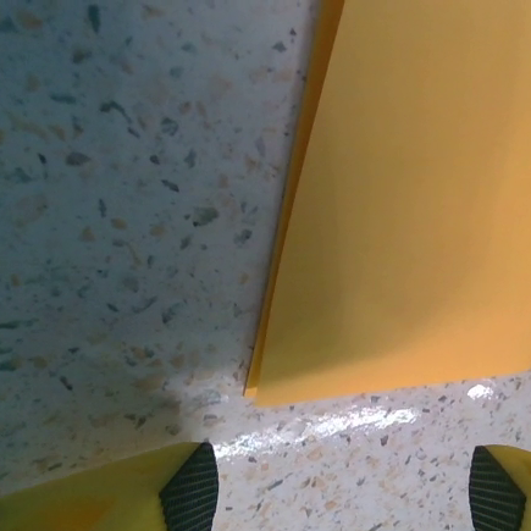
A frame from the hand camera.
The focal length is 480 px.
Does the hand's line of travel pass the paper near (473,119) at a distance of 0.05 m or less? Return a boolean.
false

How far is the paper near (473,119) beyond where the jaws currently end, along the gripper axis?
approximately 0.040 m

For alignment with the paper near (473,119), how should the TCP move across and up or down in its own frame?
right 0.027 m and up 0.060 m

